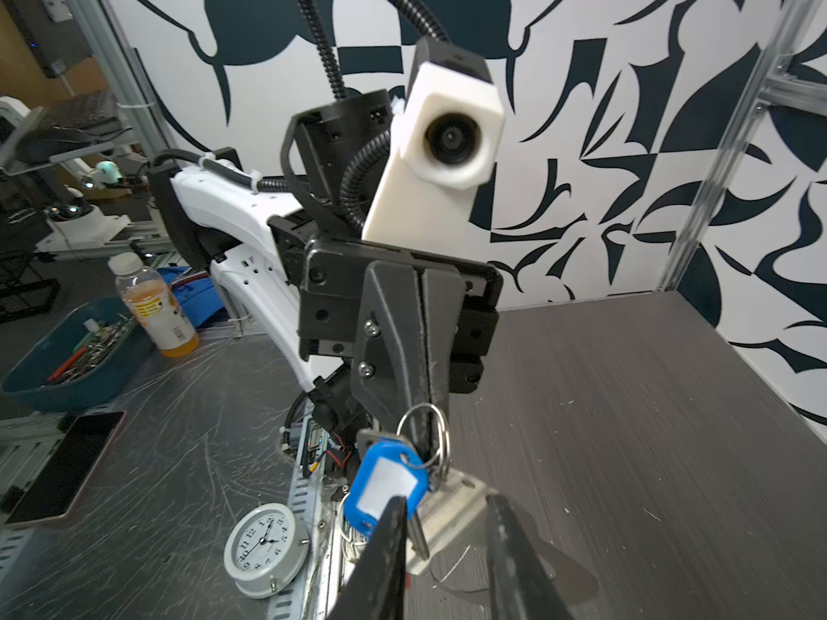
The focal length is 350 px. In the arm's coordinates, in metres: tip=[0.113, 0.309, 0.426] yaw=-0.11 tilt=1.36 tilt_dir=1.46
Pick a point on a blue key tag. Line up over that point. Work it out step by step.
Blue key tag: pixel (390, 474)
Spot straight below the gripper: below the image
Offset right in the image ≈ -0.016 m
Offset up in the image ≈ 0.009 m
Image right, in the arm's axes = (cos(yaw), sin(yaw)) = (cos(-0.11), sin(-0.11)) = (0.994, -0.110)
Image up, in the arm's axes = (-sin(yaw), cos(yaw)) = (0.110, 0.994)
Move = offset right · image right + offset up · image up = -0.016 · (0.994, -0.110) + 0.009 · (0.110, 0.994) = (-0.015, 0.011) m
Target = tip + move = (0.113, 0.309) + (-0.015, 0.011) = (0.098, 0.320) m
Length of the move = √((-0.015)² + 0.011²) = 0.019 m
Already lined up (within 0.02 m)? 0.019 < 0.02, so yes
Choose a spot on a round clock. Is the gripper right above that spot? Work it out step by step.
Round clock: pixel (266, 549)
Spot straight below the gripper: below the image
Offset right in the image ≈ -0.217 m
Offset up in the image ≈ 0.117 m
Image right, in the arm's axes = (cos(yaw), sin(yaw)) = (cos(-0.11), sin(-0.11)) = (0.994, -0.110)
Image up, in the arm's axes = (-sin(yaw), cos(yaw)) = (0.110, 0.994)
Move = offset right · image right + offset up · image up = -0.217 · (0.994, -0.110) + 0.117 · (0.110, 0.994) = (-0.203, 0.140) m
Target = tip + move = (0.113, 0.309) + (-0.203, 0.140) = (-0.090, 0.449) m
Length of the move = √((-0.203)² + 0.140²) = 0.247 m
Lined up (within 0.02 m)? 0.247 ≥ 0.02, so no
